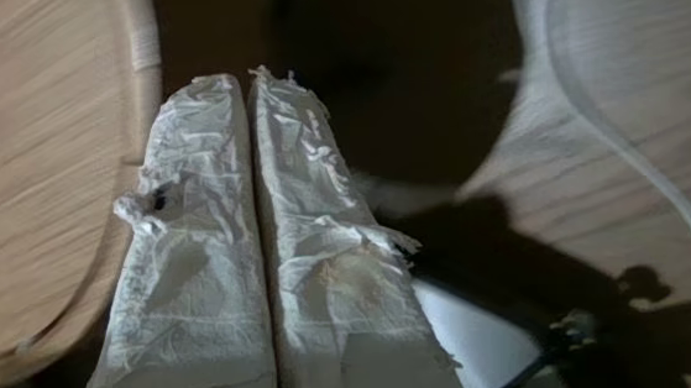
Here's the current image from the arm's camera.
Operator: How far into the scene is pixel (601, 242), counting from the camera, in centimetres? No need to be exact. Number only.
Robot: 96
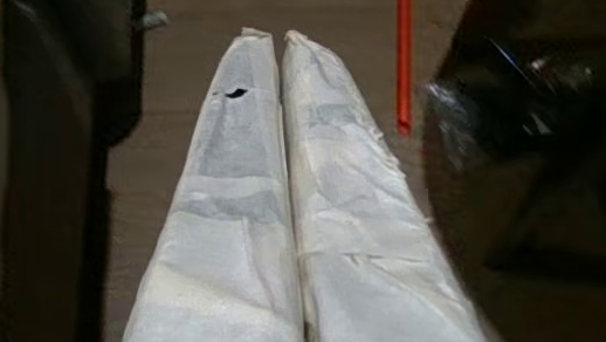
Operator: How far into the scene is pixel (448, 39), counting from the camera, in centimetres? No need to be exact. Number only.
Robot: 83
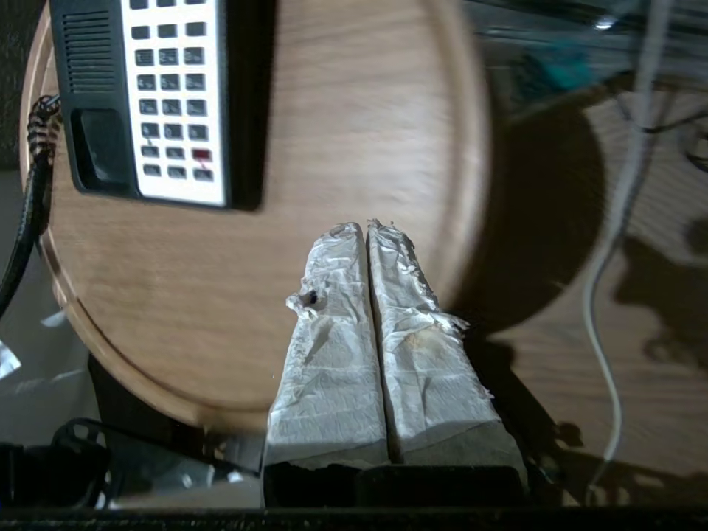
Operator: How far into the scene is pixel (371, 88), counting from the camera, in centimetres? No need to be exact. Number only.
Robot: 28
